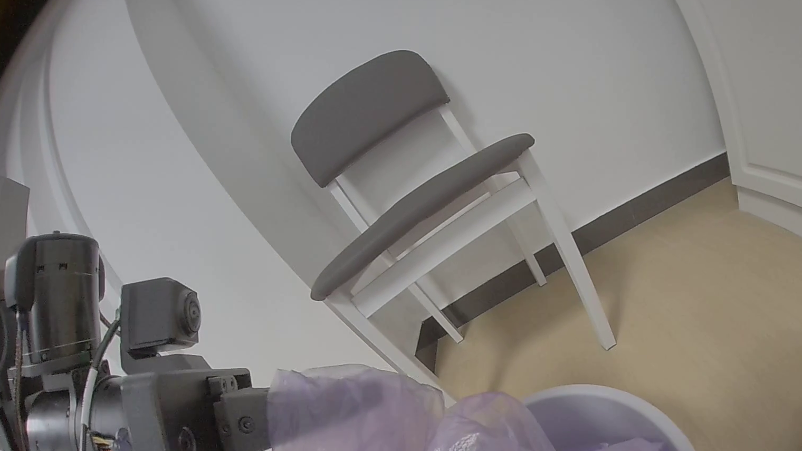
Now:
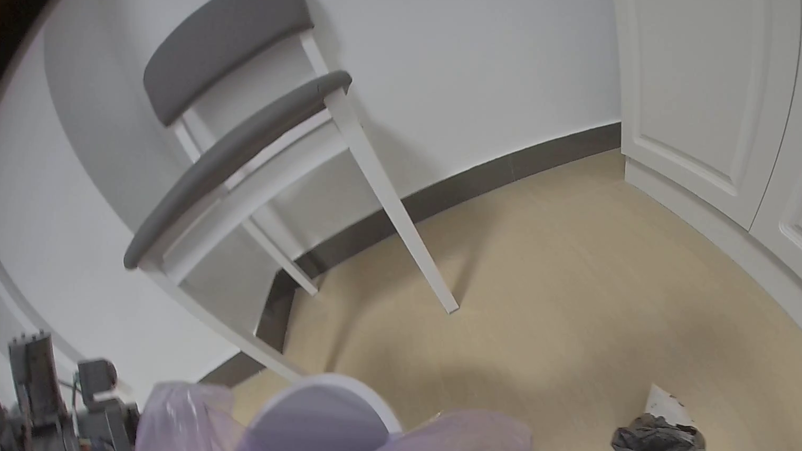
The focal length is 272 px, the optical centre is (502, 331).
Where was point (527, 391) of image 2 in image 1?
[700, 412]
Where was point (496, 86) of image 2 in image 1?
[609, 141]
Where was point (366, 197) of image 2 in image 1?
[508, 251]
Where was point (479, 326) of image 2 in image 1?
[641, 358]
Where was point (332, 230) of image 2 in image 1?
[475, 284]
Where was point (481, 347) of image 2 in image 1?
[647, 377]
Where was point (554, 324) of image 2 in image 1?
[713, 349]
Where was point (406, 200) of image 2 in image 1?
[541, 253]
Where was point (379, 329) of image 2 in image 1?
[537, 368]
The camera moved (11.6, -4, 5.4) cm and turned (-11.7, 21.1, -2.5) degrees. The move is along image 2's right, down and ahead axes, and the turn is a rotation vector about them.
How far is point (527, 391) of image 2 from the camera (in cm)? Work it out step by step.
Same point in image 1: (700, 412)
Lens distortion: too large to triangulate
Depth by eye ≈ 42.1 cm
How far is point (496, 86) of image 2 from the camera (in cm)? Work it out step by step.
Same point in image 1: (609, 141)
Lens distortion: too large to triangulate
Depth by eye ≈ 56.4 cm
